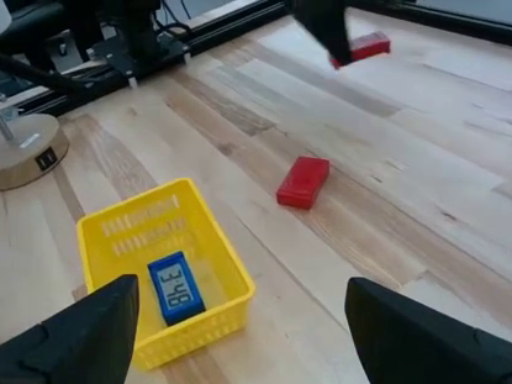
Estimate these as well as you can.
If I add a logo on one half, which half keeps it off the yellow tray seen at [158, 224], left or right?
Right.
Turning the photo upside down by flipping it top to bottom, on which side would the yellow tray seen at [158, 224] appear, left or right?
Left.
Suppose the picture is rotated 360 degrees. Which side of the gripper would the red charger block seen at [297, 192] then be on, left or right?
Right.
